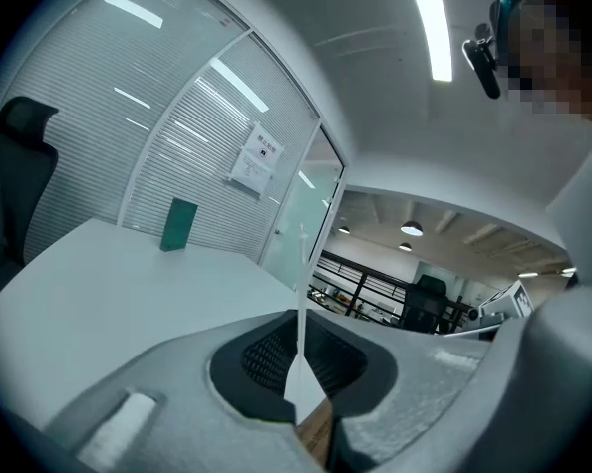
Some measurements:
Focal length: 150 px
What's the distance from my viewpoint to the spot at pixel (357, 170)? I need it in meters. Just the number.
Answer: 2.263
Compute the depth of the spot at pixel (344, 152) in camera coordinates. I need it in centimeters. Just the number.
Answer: 201.9
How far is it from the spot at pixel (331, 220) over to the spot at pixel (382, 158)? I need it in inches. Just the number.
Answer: 52.9
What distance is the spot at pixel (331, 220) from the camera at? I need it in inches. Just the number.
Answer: 90.5
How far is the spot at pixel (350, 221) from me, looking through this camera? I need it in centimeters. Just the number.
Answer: 529.3
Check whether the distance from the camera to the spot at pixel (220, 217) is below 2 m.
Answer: Yes
